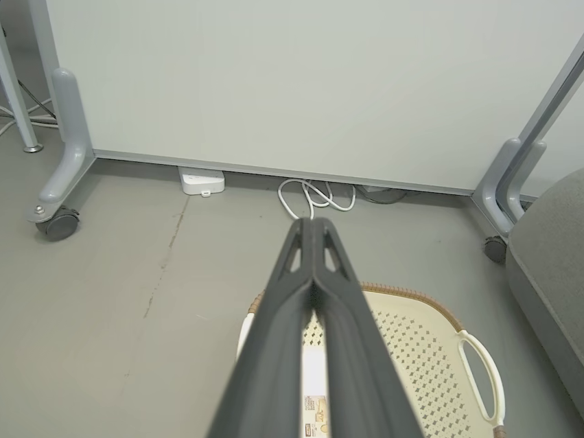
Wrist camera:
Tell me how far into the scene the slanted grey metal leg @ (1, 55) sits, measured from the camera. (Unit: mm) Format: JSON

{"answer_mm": 666}

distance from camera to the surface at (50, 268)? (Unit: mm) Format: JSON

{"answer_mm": 584}

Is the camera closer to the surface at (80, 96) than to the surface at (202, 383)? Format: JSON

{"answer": false}

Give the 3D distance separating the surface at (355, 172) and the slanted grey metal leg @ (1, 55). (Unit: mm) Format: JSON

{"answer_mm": 765}

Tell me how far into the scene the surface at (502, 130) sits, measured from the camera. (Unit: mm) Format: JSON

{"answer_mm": 707}

